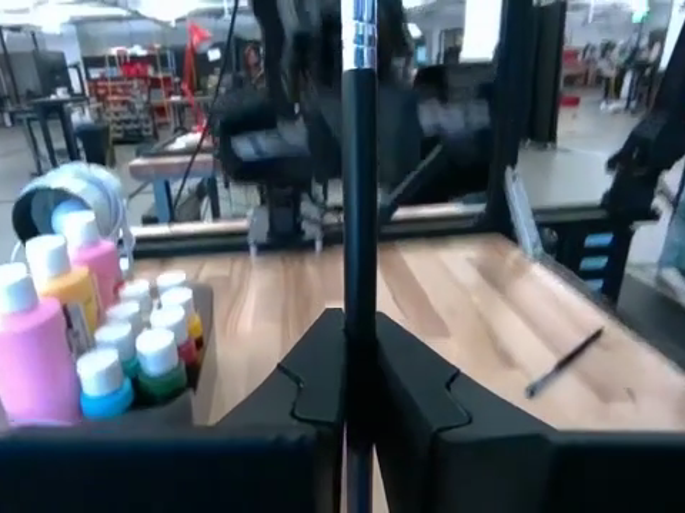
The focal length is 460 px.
For pixel (601, 198) and pixel (622, 104), which is farther from the camera?
Answer:
pixel (622, 104)
Please estimate how far pixel (622, 104) lies from pixel (601, 198).
Answer:
489.3 cm
Seen from the camera, which is farther off, pixel (511, 89) or pixel (0, 56)?
Answer:
pixel (0, 56)
Could you figure out which of pixel (504, 126) and pixel (336, 408) is farther away?
Answer:
pixel (504, 126)
How far away from the viewer does pixel (590, 352) sit?
Answer:
47.2 cm
